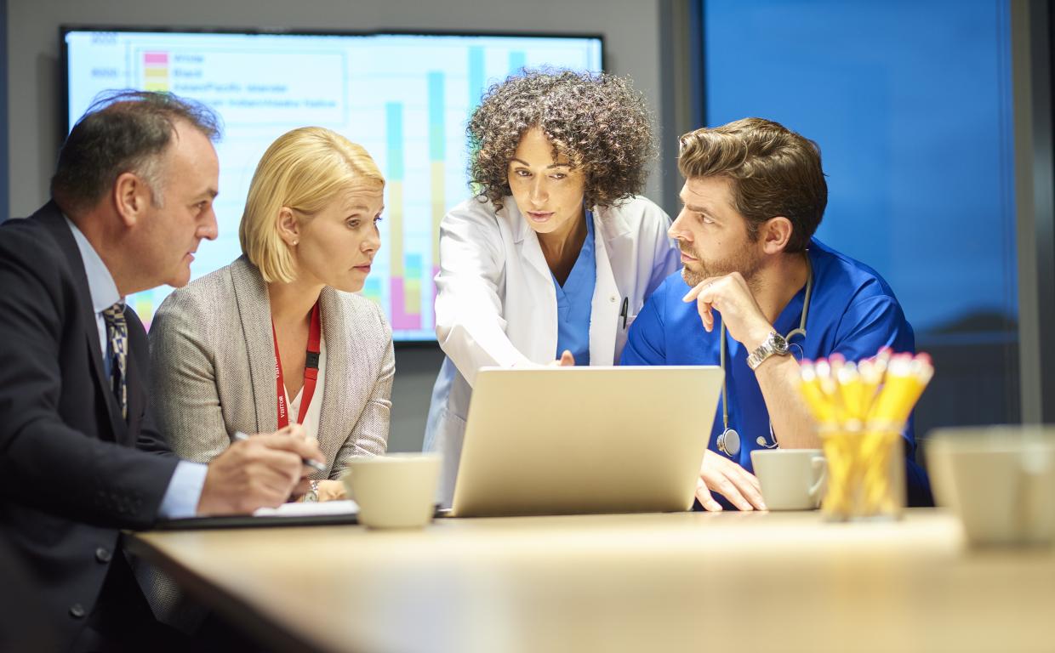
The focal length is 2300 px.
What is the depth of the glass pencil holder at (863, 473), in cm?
287.7
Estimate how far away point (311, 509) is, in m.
3.19
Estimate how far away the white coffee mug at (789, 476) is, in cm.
318.7
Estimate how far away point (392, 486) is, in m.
3.00
